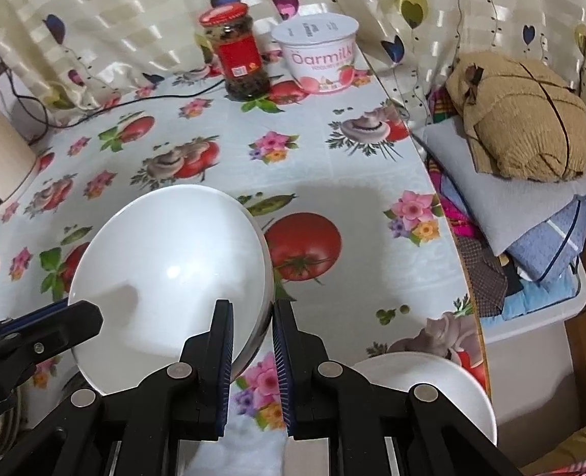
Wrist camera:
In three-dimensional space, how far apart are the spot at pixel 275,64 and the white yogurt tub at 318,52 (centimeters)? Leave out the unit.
15.8
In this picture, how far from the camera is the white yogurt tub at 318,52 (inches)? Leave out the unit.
13.0
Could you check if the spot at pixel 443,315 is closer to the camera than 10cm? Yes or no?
no
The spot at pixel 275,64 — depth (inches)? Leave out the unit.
18.2
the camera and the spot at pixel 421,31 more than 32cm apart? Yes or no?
yes
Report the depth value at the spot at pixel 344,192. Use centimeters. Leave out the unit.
28.8
